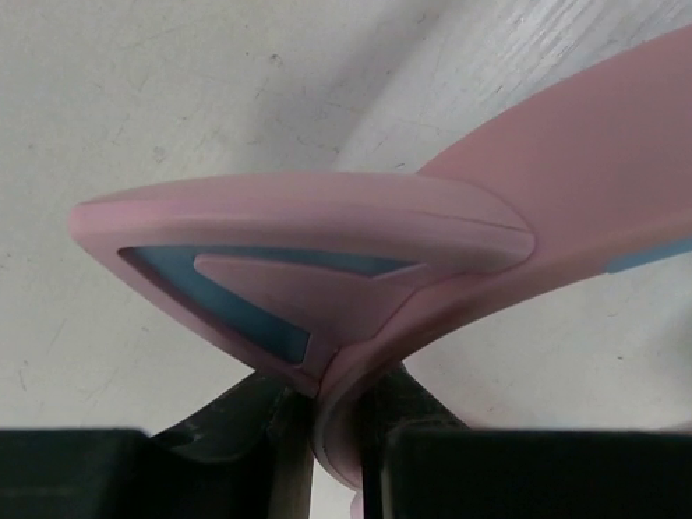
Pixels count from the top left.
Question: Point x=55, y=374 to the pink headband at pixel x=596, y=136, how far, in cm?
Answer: 19.9 cm

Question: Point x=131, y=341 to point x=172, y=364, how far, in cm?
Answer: 1.6 cm

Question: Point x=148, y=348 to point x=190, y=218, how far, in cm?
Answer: 13.2 cm

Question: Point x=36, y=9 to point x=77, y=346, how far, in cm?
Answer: 10.8 cm

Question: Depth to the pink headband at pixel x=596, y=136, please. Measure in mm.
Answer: 62 mm, roughly.

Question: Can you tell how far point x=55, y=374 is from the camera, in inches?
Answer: It's about 7.8 in away.

